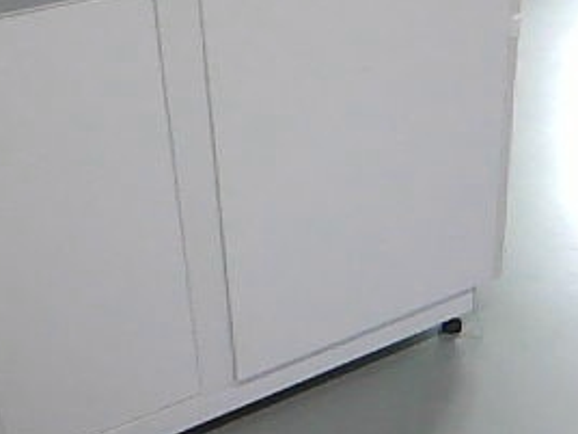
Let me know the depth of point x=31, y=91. 1.22 m
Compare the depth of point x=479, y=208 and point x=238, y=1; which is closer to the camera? point x=238, y=1
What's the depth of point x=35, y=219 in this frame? 1.30 m
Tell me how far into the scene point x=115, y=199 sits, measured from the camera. 1.34 m
